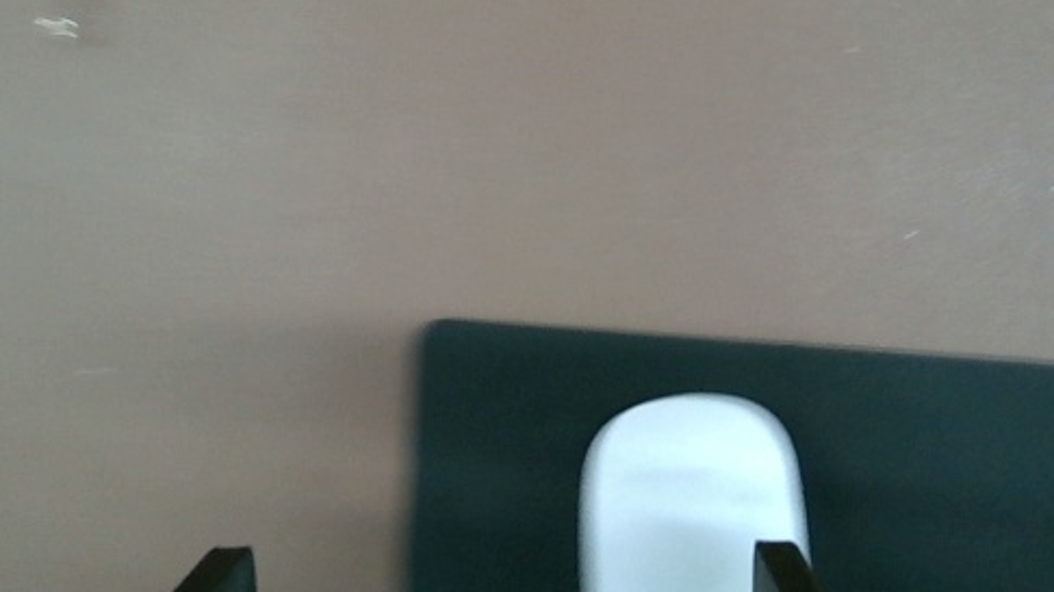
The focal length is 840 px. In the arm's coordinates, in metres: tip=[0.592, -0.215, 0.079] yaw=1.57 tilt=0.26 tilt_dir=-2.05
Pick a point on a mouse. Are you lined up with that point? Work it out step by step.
Mouse: pixel (692, 475)
Going straight down, the gripper lands at: (592, 462)
Offset right in the picture ≈ 0.029 m
Offset up in the picture ≈ -0.002 m
Picture right, in the arm's axes = (cos(yaw), sin(yaw)) = (cos(1.57), sin(1.57)) = (0.001, 1.000)
Picture up, in the arm's axes = (-sin(yaw), cos(yaw)) = (-1.000, 0.001)
Move = offset right · picture right + offset up · picture up = 0.029 · (0.001, 1.000) + (-0.002) · (-1.000, 0.001) = (0.002, 0.029) m
Target = tip + move = (0.592, -0.215) + (0.002, 0.029) = (0.594, -0.186) m
Distance to move = √(0.002² + 0.029²) = 0.029 m
Lined up (within 0.02 m)? 0.029 ≥ 0.02, so no
